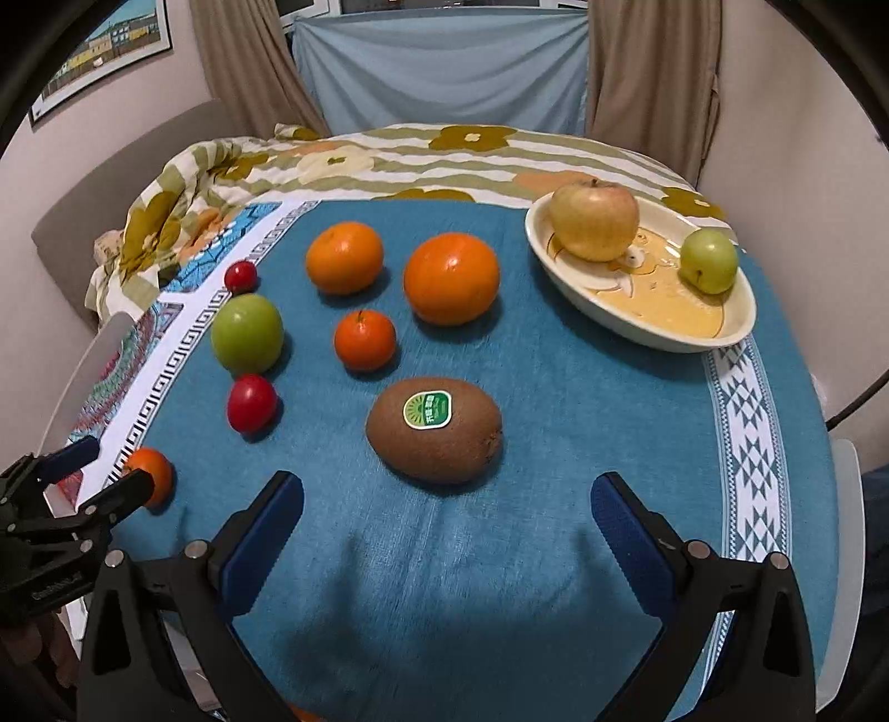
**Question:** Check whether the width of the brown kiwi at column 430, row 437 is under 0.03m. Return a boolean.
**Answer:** false

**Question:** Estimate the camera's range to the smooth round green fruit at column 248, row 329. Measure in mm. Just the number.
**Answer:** 180

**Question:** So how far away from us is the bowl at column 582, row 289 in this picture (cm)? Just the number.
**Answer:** 18.4

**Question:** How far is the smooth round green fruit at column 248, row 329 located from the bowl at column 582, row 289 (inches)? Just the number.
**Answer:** 7.9

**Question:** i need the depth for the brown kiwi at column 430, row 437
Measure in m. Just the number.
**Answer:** 0.137

